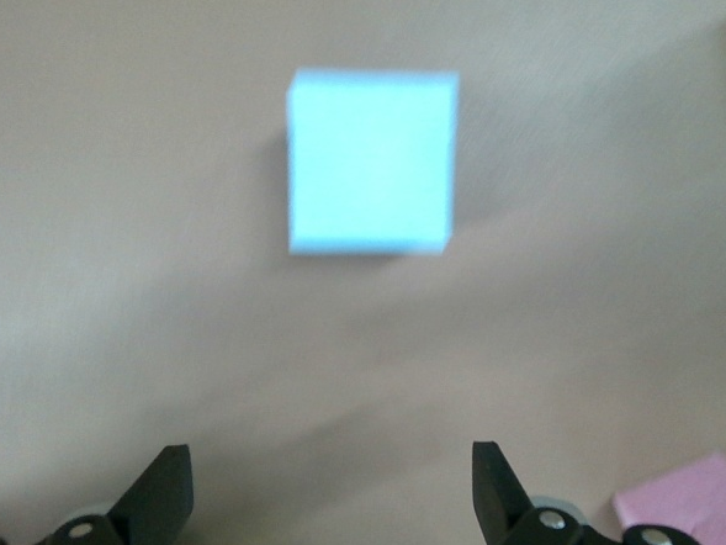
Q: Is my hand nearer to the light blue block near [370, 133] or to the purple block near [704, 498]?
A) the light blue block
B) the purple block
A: A
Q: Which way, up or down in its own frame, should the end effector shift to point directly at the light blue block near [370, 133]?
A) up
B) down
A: A
